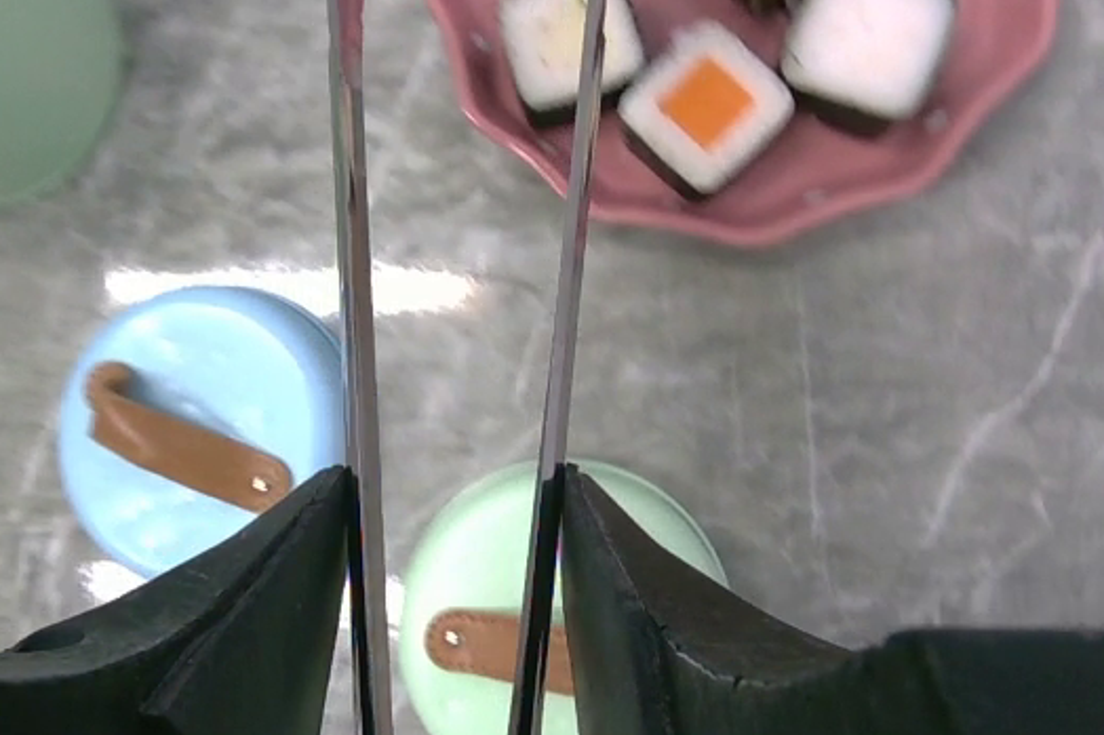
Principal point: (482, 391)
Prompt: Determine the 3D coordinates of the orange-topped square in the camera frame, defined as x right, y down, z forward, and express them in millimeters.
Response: (67, -87, 247)

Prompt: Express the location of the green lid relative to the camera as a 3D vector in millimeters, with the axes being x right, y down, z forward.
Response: (-4, 55, 263)

